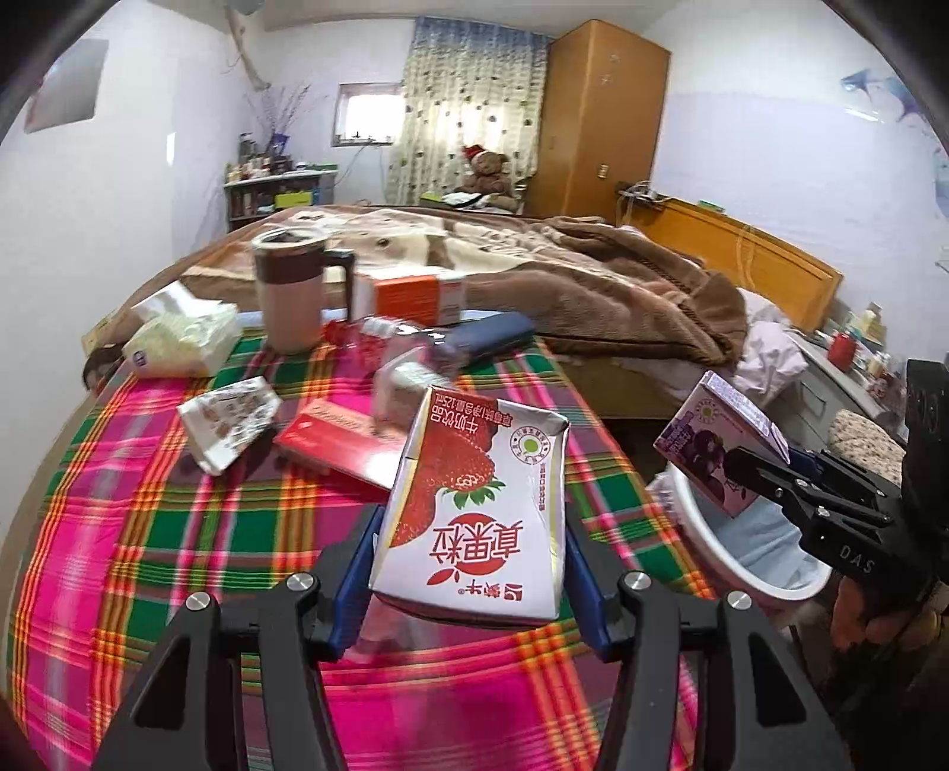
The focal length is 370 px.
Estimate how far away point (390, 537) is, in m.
0.09
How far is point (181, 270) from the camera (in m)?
0.64
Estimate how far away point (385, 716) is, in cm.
13.5
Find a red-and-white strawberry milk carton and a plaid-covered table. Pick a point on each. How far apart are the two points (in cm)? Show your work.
Red-and-white strawberry milk carton: pixel (475, 505), depth ≈ 9.8 cm
Plaid-covered table: pixel (178, 534), depth ≈ 18.7 cm
Gap across the image ≈ 21.6 cm
Depth gap = 18.7 - 9.8 = 8.9 cm
Total distance = √(gap across the image² + depth gap²) = √(21.6² + 8.9²) = 23.4 cm
